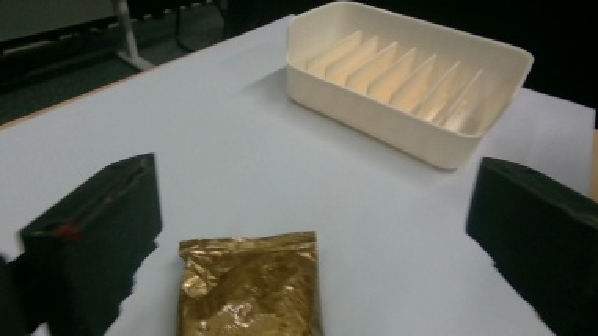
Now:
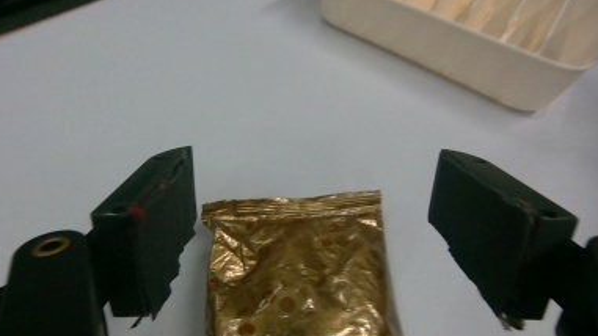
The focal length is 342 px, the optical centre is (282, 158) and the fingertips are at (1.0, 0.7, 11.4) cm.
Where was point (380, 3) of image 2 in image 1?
[328, 88]
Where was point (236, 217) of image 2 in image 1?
[205, 252]
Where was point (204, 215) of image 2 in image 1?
[181, 250]
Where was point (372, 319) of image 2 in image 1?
[297, 322]
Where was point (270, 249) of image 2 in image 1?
[228, 274]
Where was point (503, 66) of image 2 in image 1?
[422, 135]
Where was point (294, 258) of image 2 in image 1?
[245, 280]
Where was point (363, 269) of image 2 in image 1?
[295, 288]
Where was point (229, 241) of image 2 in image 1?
[198, 268]
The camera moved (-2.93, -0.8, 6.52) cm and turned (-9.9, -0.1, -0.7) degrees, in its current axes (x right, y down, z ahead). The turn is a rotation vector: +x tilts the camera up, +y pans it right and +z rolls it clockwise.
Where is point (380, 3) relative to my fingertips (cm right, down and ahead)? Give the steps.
In image 1: (328, 88)
Lens distortion: small
With the camera's turn undone = (328, 88) rotated by (9.9, 0.1, 0.7) degrees = (332, 24)
Disparity in x = 332 - 380 = -48 px
Pixels from centre = 332 - 282 = 50 px
Depth = (focal length * move right - pixels from centre * move ahead) / disparity = (342 * (-2.93) - 50 * 6.52) / (-48) = (-1002.06 - 326) / (-48) = -1328.06 / (-48) = 27.7 cm
Right of the camera: about 8.0 cm
Down from the camera: about -12.7 cm
Offset = (right, down, depth) - fingertips = (8.0, -12.7, 27.7) - (1.0, 0.7, 11.4) = (7.0, -13.4, 16.3) cm
Between the fingers? no
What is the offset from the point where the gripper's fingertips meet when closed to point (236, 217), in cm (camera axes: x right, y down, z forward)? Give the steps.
In image 1: (205, 252)
Lens distortion: small
With the camera's turn undone = (205, 252) rotated by (9.9, 0.1, 0.7) degrees = (207, 190)
Disparity in x = 207 - 236 = -29 px
Pixels from centre = 207 - 282 = -75 px
Depth = (focal length * move right - pixels from centre * move ahead) / disparity = (342 * (-2.93) - (-75) * 6.52) / (-29) = (-1002.06 - (-489)) / (-29) = -513.06 / (-29) = 17.7 cm
Right of the camera = (x - centre x) * depth / focal length = (236 - 282) * 17.7 / 342 = -2.4 cm
Down from the camera = (y - centre y) * depth / focal length = (217 - 158) * 17.7 / 342 = 3.1 cm
Offset = (right, down, depth) - fingertips = (-2.4, 3.1, 17.7) - (1.0, 0.7, 11.4) = (-3.4, 2.4, 6.3) cm
Between the fingers? no
